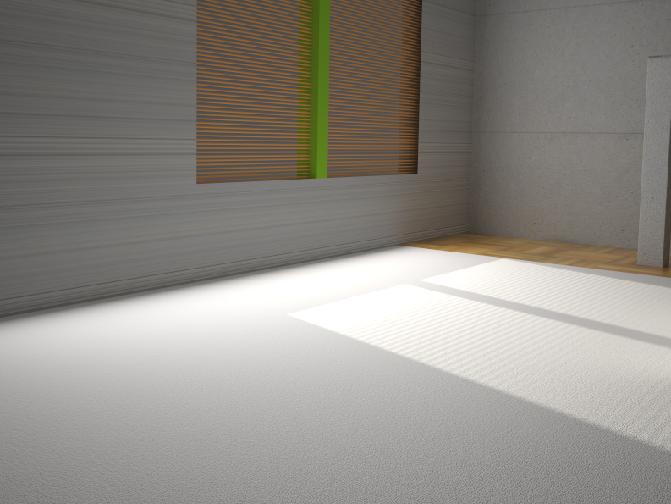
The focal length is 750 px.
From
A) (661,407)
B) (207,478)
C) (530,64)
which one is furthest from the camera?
(530,64)

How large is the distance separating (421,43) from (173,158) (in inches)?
126

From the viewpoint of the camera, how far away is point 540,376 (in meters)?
3.18

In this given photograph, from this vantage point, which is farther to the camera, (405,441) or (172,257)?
(172,257)

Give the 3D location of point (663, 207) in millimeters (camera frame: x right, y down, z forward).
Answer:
(2626, -353, 5953)

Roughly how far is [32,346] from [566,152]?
18.1 ft

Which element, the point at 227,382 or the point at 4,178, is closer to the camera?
the point at 227,382

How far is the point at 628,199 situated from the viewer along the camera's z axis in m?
7.04

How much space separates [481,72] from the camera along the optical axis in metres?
7.82

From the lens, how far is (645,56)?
22.3 ft

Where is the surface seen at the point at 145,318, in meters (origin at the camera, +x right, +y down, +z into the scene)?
(-1.02, 0.36, 4.06)

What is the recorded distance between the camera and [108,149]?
4431 mm

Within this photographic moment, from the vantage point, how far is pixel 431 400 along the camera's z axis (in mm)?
2875

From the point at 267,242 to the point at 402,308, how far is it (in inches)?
61.5

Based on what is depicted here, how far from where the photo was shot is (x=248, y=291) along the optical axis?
481 cm

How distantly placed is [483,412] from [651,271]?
12.0 feet

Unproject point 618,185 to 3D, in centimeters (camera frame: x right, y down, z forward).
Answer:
(270, -64, 708)

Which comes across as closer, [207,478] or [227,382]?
[207,478]

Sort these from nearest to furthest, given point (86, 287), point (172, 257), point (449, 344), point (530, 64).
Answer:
point (449, 344) → point (86, 287) → point (172, 257) → point (530, 64)

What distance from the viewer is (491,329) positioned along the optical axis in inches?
155

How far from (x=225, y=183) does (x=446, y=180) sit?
3.10 meters

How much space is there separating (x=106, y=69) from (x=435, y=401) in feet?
9.19

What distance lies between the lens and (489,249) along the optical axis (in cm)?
688
